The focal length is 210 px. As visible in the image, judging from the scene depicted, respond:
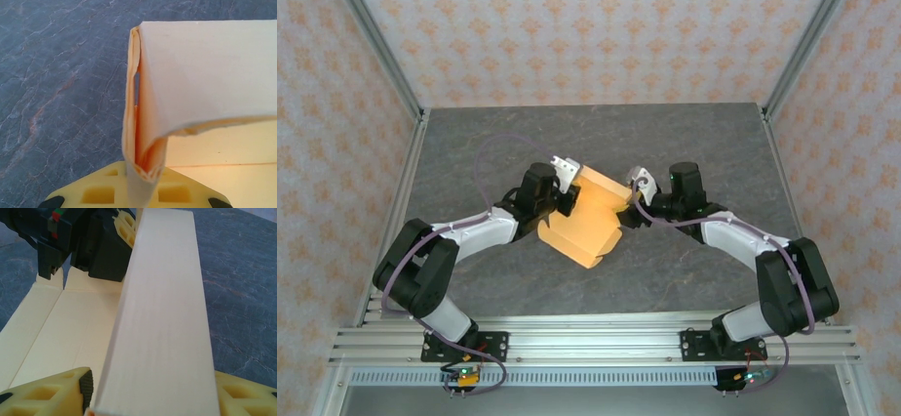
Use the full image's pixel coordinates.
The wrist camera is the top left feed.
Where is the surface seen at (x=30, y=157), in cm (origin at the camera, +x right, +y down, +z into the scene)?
(-10.5, 5.2, 20.8)

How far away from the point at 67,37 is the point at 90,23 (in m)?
0.042

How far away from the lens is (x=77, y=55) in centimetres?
27.2

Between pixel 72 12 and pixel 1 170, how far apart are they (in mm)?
232

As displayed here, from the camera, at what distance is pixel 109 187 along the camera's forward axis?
0.071m

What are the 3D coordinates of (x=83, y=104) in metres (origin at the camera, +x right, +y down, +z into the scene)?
(-0.062, 0.001, 0.237)

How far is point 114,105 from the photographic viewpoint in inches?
9.35

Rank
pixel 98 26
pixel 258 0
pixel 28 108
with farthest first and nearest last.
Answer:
pixel 258 0 > pixel 98 26 > pixel 28 108

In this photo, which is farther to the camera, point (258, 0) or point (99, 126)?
point (258, 0)

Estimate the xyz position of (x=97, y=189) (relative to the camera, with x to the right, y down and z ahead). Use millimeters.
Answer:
(-14, 28, 71)

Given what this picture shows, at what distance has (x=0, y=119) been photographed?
22.6 centimetres

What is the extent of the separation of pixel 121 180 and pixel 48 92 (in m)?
0.199

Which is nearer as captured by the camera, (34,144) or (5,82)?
(34,144)

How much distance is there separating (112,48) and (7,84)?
13.5cm

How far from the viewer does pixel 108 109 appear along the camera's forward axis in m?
0.235

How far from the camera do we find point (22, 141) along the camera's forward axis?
214 mm

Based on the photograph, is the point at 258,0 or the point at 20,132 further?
the point at 258,0

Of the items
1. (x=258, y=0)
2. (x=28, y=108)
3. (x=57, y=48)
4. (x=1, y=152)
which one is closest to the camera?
(x=1, y=152)

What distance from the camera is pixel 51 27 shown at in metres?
0.295

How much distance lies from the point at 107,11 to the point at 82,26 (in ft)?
0.161

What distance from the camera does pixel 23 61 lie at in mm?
265

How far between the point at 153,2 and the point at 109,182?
1.042ft

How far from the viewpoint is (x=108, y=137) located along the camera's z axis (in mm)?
220
